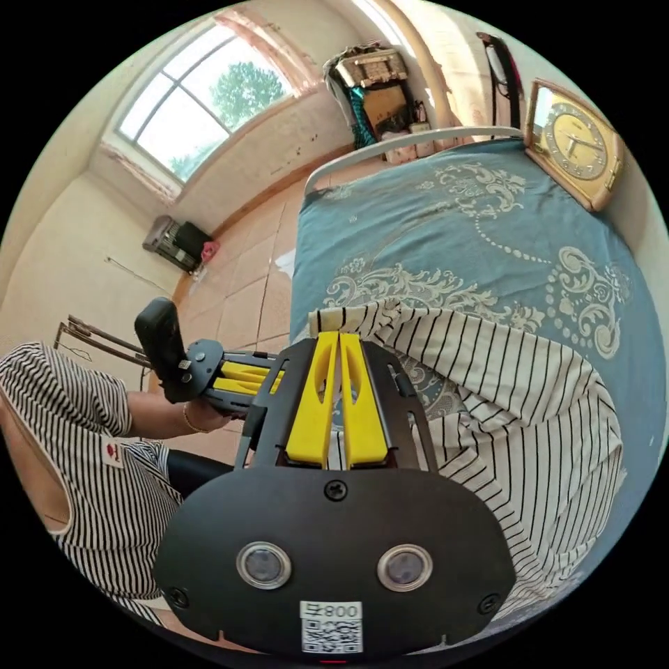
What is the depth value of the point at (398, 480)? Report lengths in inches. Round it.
That's 2 in.
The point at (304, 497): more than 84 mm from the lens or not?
no
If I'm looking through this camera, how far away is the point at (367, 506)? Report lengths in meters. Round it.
It's roughly 0.04 m from the lens.
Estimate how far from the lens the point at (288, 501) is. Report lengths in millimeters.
Close to 40 mm.
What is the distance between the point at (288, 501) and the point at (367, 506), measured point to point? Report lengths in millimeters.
I'd say 21 mm.
